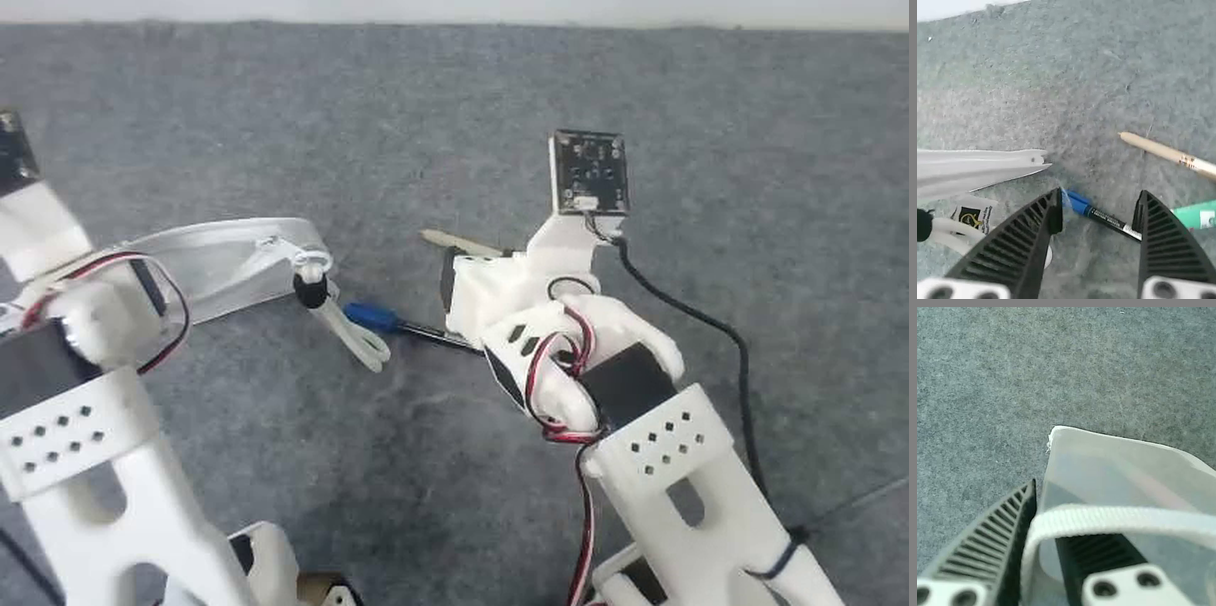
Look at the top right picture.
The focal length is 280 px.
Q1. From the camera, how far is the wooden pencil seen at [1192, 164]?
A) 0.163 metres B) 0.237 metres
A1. B)

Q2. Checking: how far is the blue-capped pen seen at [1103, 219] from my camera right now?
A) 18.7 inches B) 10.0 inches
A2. B)

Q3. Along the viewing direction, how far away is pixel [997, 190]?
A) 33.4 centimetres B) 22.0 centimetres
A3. A)

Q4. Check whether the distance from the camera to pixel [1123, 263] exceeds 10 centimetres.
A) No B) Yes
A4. B)

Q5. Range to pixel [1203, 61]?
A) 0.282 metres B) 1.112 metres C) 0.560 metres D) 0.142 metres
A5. A)

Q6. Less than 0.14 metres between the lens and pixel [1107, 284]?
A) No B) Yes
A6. A)

